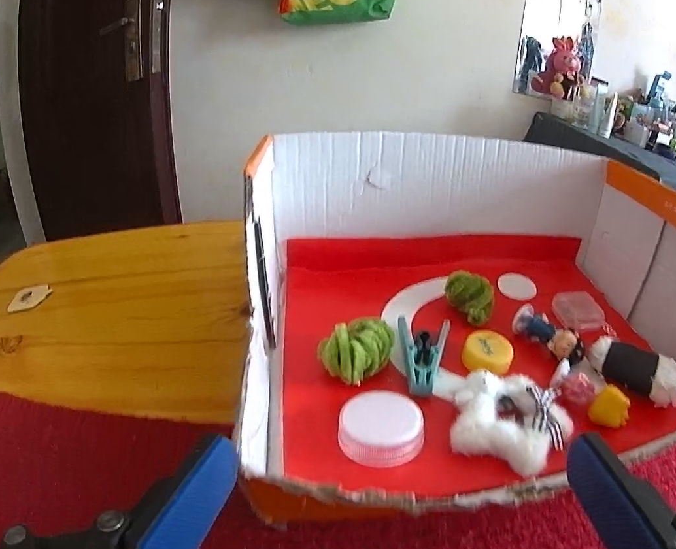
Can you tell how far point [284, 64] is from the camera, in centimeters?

I'd estimate 100.9 centimeters.

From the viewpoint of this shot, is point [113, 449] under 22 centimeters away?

yes

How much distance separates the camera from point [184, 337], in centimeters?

I'd estimate 23.0 centimeters.

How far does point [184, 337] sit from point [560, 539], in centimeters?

Estimated: 22.2 centimeters.

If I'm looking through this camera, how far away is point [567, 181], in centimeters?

The depth is 25.2 centimeters.

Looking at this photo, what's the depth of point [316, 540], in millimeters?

Roughly 123 millimeters from the viewpoint.

